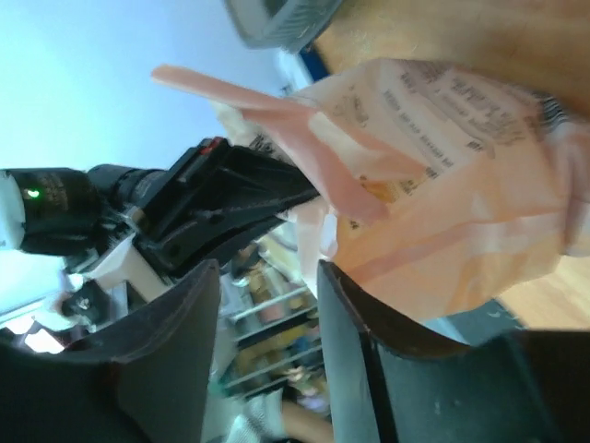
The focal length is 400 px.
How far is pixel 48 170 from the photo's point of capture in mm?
263

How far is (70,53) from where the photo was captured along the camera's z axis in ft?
2.28

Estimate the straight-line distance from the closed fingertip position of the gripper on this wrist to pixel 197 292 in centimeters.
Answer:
4.6

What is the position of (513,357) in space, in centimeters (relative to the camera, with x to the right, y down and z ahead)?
(1.8, 1.1, 3.4)

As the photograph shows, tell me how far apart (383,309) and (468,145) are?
0.497 feet

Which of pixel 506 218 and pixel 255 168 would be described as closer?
pixel 506 218

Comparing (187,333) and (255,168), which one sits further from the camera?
(255,168)

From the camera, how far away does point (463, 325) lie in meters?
0.48

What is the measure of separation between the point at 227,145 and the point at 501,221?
0.18m

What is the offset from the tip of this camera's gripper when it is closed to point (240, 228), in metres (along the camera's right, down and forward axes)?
(-0.021, -0.013, 0.116)

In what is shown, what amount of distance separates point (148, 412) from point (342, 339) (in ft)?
0.15

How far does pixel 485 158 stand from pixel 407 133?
0.148 feet

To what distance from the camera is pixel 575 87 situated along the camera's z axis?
232 millimetres

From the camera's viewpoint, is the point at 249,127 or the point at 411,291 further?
the point at 249,127

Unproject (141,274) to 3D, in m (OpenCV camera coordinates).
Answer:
(-0.099, 0.034, 0.249)

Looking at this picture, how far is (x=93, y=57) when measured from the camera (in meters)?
0.71

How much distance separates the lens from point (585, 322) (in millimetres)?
298

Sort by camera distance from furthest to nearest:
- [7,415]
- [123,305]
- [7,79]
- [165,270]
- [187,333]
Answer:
1. [7,79]
2. [165,270]
3. [123,305]
4. [187,333]
5. [7,415]

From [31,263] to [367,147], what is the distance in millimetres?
1008

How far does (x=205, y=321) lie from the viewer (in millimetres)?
108

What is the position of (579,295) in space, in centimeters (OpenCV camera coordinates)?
(20.1, 5.3, 29.3)

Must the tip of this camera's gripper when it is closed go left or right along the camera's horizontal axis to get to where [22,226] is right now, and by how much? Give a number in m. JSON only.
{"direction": "left", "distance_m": 0.158}

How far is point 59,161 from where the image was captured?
0.81m

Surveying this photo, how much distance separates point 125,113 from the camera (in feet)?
2.60

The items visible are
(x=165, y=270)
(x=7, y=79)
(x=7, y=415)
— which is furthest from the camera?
(x=7, y=79)

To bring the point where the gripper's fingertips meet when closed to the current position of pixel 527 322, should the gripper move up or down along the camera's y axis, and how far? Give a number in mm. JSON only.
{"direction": "down", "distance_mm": 72}

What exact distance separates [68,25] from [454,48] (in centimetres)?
67.0
